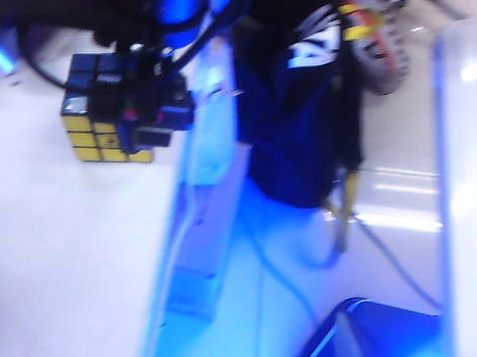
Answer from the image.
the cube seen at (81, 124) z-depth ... 31cm
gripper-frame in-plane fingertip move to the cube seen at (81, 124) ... left 7cm, down 7cm
